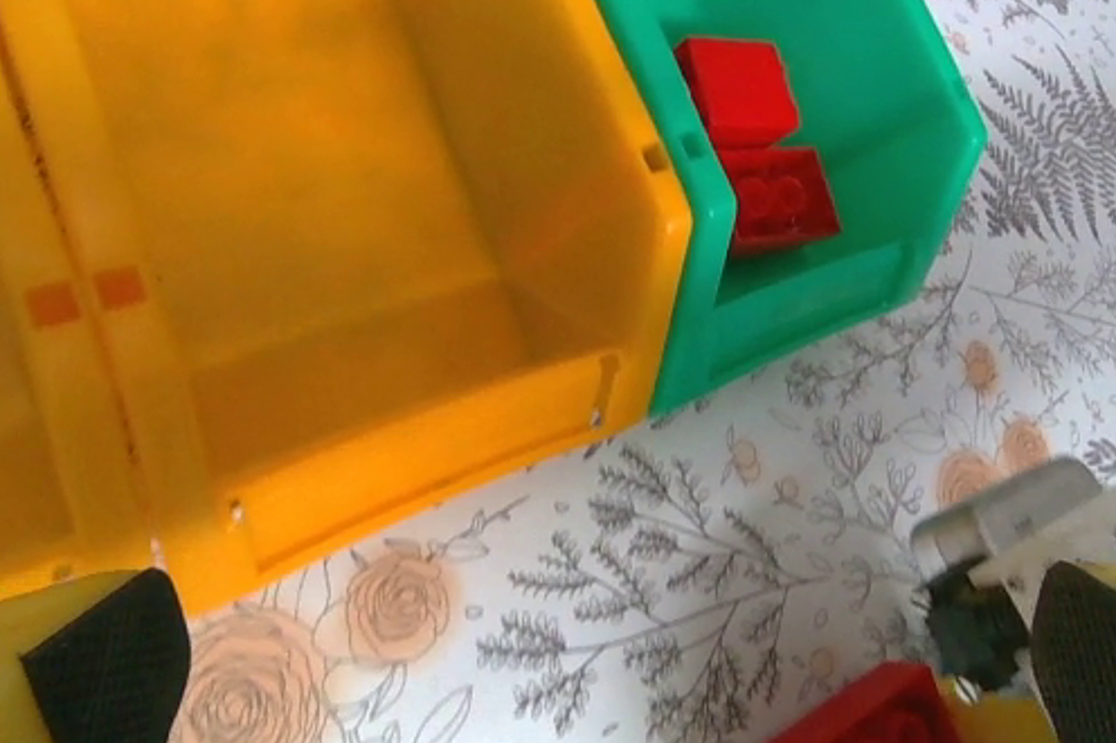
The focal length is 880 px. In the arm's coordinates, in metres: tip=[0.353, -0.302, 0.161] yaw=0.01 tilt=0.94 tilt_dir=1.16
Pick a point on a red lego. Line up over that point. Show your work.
Red lego: pixel (734, 77)
Going straight down, the gripper lands at: (317, 624)
Error right in the picture ~ 0.107 m
Error up in the picture ~ 0.164 m
Picture right, in the arm's axes = (cos(yaw), sin(yaw)) = (cos(0.01), sin(0.01)) = (1.000, 0.010)
Picture up, in the arm's axes = (-sin(yaw), cos(yaw)) = (-0.010, 1.000)
Move = error right * picture right + error up * picture up = 0.107 * (1.000, 0.010) + 0.164 * (-0.010, 1.000) = (0.105, 0.165) m
New position = tip + move = (0.353, -0.302) + (0.105, 0.165) = (0.458, -0.137) m
Length of the move = sqrt(0.105**2 + 0.165**2) = 0.196 m
Lined up already (within 0.02 m)? 0.196 >= 0.02, so no
